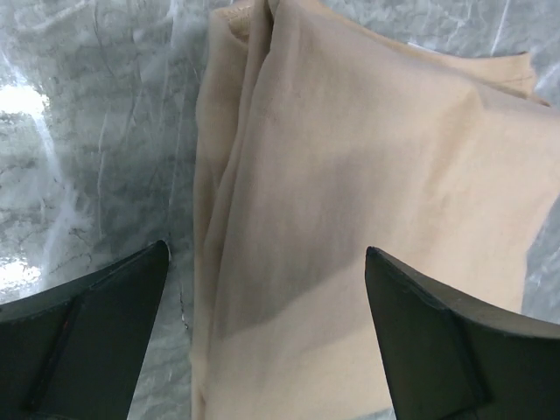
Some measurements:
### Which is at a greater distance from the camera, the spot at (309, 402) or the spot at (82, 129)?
the spot at (309, 402)

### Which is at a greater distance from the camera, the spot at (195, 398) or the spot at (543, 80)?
the spot at (543, 80)

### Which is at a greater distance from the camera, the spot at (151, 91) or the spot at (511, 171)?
the spot at (511, 171)

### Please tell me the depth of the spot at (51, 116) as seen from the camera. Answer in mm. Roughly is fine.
122 mm

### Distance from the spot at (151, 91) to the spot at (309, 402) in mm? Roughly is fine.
170 mm

